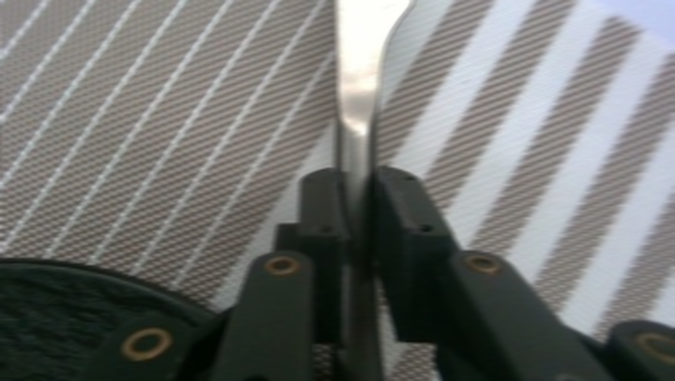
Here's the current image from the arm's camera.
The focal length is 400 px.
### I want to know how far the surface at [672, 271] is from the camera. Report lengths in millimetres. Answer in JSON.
{"answer_mm": 128}

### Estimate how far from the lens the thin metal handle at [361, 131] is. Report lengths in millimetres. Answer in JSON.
{"answer_mm": 98}

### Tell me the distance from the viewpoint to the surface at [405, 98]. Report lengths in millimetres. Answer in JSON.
{"answer_mm": 128}

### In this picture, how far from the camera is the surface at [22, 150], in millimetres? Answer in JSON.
{"answer_mm": 121}

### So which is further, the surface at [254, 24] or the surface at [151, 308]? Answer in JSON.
{"answer": "surface at [254, 24]"}

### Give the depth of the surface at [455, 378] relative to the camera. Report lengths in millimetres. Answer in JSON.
{"answer_mm": 70}

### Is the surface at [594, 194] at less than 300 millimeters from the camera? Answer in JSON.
{"answer": true}

